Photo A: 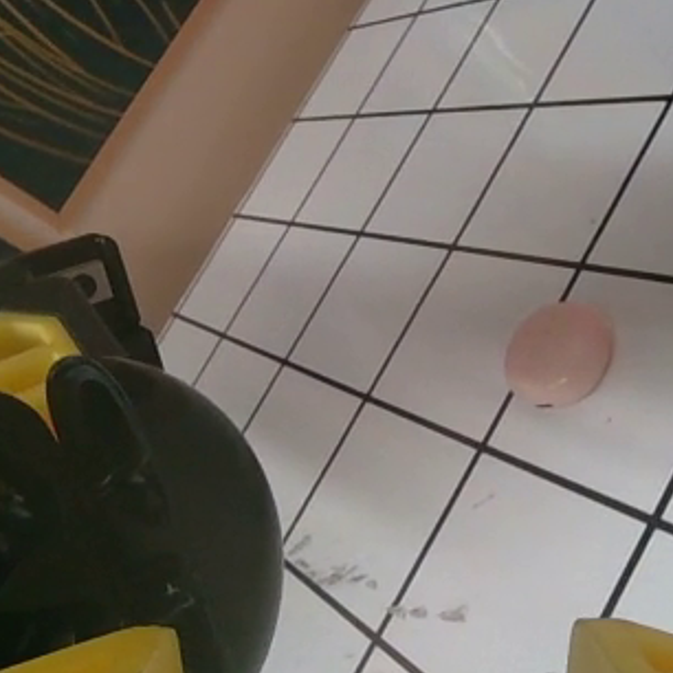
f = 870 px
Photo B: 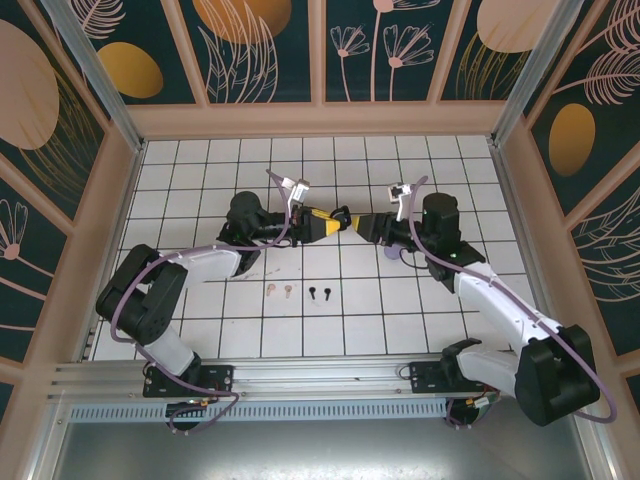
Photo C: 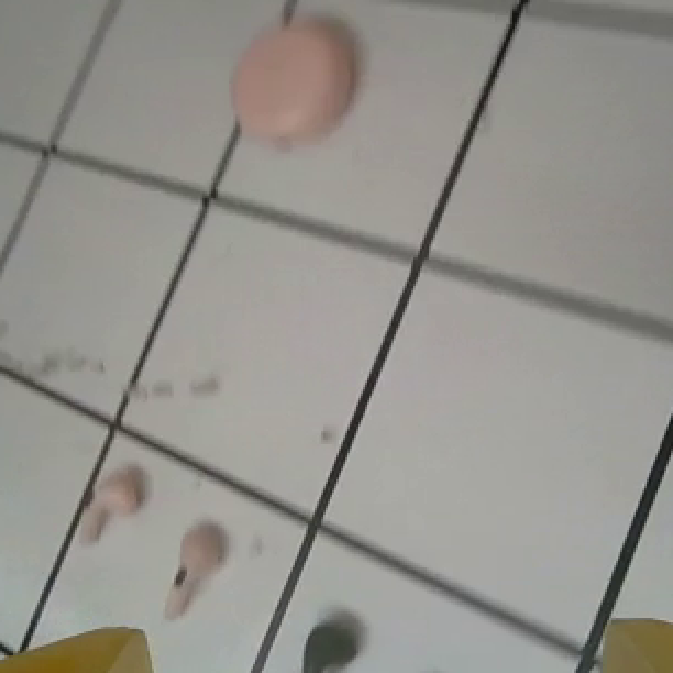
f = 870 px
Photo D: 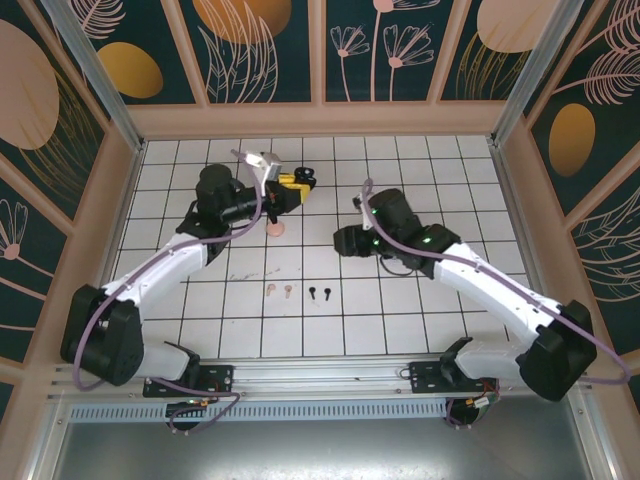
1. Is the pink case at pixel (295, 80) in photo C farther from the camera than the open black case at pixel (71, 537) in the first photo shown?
yes
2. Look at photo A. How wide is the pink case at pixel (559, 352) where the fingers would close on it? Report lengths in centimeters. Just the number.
4.9
